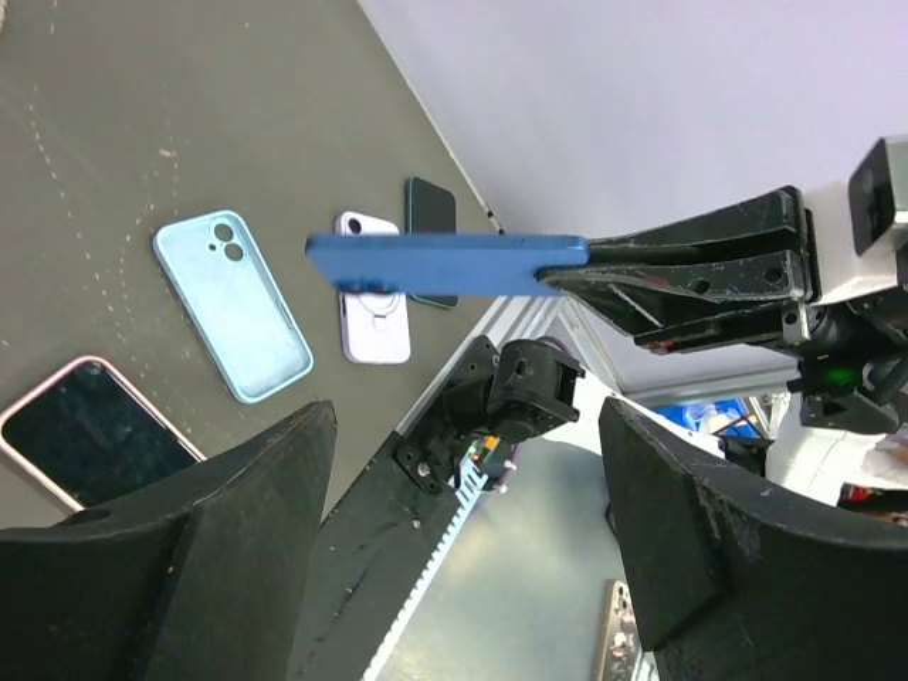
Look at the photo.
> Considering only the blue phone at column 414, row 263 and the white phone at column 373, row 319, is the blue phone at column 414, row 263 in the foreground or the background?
the foreground
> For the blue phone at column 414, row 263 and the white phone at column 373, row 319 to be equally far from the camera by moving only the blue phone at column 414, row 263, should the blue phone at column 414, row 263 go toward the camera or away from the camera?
away from the camera
